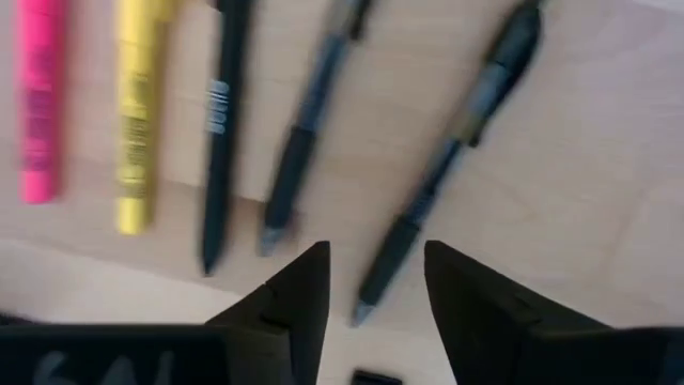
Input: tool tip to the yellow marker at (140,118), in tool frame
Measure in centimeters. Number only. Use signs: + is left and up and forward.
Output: [+8.5, +3.7, +3.2]
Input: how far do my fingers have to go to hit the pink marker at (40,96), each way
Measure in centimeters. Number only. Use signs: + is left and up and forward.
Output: [+12.3, +4.5, +3.6]
